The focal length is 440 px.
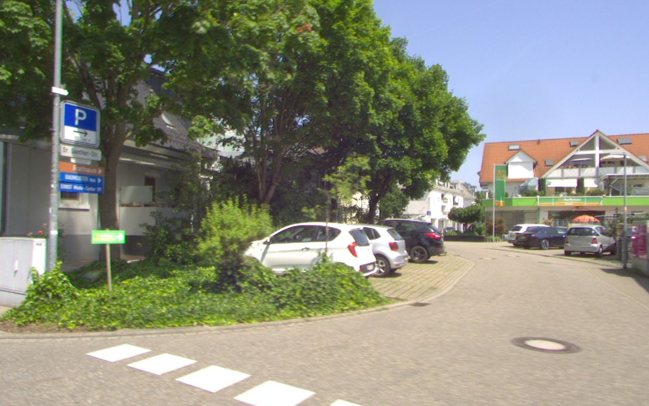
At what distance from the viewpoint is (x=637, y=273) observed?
15.2 m

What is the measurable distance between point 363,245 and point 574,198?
37.0m

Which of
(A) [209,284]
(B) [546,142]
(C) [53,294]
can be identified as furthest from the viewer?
(B) [546,142]

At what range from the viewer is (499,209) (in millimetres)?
45443

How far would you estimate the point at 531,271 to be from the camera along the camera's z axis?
1499cm

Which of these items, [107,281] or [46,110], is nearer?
[107,281]

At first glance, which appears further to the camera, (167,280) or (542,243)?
(542,243)

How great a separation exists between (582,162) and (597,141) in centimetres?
340

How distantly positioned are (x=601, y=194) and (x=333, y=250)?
3993 cm

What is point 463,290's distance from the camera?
34.2 feet

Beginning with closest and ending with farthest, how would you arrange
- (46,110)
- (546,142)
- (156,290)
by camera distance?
(156,290), (46,110), (546,142)

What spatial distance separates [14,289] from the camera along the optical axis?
23.4 feet

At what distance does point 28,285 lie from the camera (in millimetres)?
6829

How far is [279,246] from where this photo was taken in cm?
1086

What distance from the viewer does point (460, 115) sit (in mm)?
25041

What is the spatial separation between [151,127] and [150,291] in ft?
16.8

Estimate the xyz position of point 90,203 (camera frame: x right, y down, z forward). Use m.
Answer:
(-8.13, 0.00, 15.15)

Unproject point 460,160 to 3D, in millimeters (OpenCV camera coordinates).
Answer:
(7905, -2379, 25902)

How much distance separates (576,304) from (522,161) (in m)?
45.9

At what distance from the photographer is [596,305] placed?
8.55 meters

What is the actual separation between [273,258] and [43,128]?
5741mm

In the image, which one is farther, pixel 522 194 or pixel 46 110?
pixel 522 194

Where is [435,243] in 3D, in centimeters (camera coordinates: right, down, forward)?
(435, 154, 1744)
